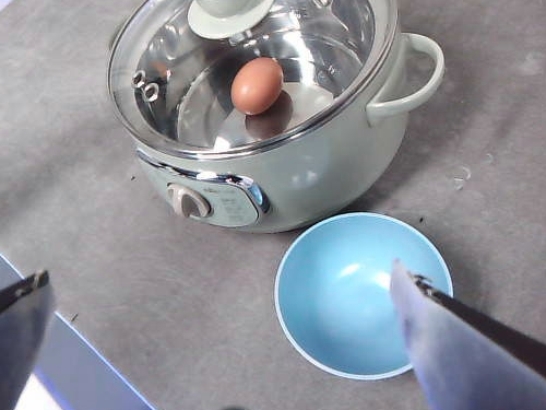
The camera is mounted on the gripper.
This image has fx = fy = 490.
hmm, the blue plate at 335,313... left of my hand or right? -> right
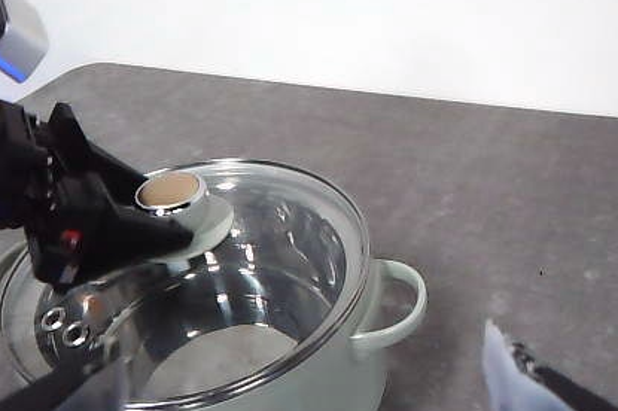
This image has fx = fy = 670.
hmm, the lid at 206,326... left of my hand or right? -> left
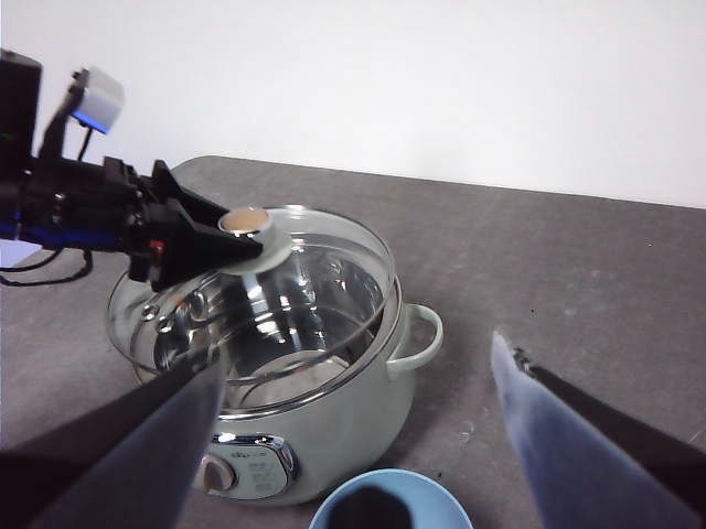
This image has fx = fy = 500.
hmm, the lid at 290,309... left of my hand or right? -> left
